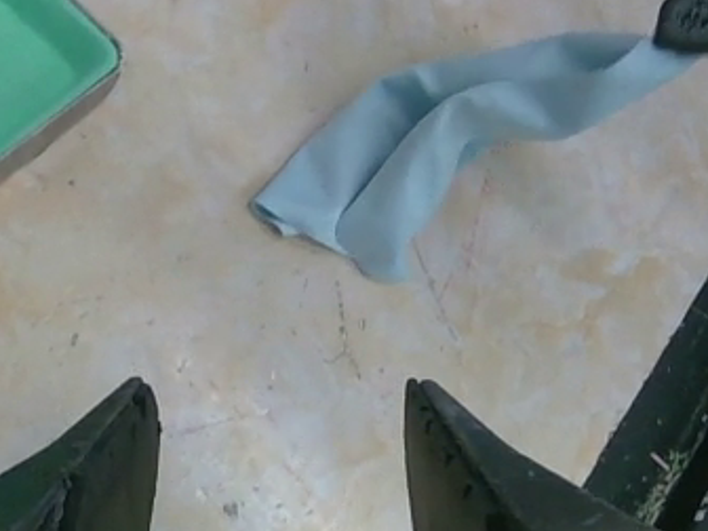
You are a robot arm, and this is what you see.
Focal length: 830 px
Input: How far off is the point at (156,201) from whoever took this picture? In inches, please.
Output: 9.8
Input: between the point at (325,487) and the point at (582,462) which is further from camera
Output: point at (582,462)
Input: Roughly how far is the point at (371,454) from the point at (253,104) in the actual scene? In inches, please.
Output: 4.8
